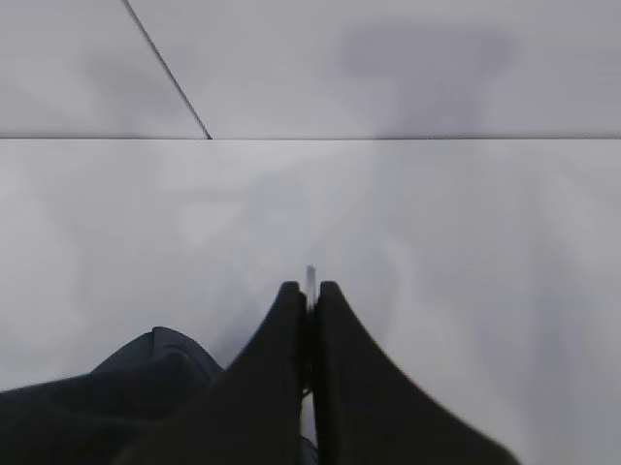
### What's the z-distance of pixel (527, 415) from the camera? Give it in cm. Reply in plain English.
Roughly 25.0cm.

### What is the depth value of pixel (89, 169)? Give it in cm. Reply in plain English.
I'd estimate 38.9cm.

### What's the depth to pixel (576, 239)? Give it in cm. Reply in plain English.
I'd estimate 28.9cm.

### What's the range from the camera to pixel (602, 89)? Give it in cm. Reply in plain English.
Roughly 27.3cm from the viewpoint.

### How far apart, point to point, are pixel (204, 312) and pixel (602, 89)? Give it in cm. Reply in plain English.
That's roughly 27.4cm.

### How far apart are pixel (89, 169) and pixel (527, 415) in real space, point to point? Give it in cm. Reply in plain English.
roughly 35.4cm

### Is the gap between the camera and pixel (204, 312) smaller than 70cm? True or false?
True.

### Could you check which is nearer to the camera, pixel (114, 138) or pixel (535, 224)? Reply in plain English.
Should be pixel (535, 224).

